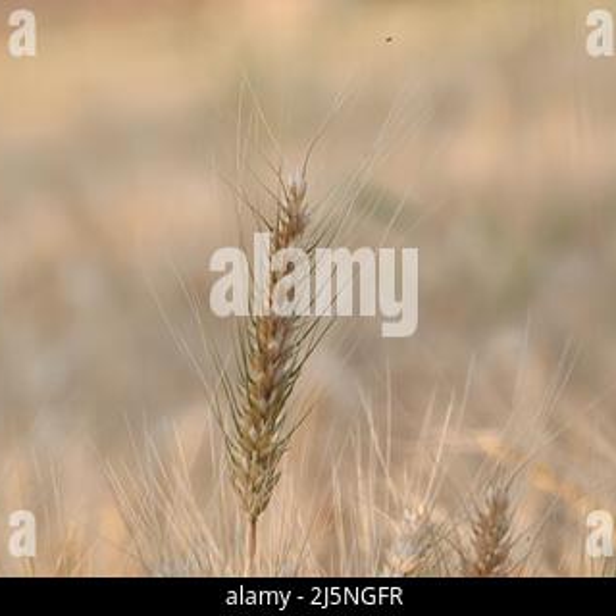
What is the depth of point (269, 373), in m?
0.76
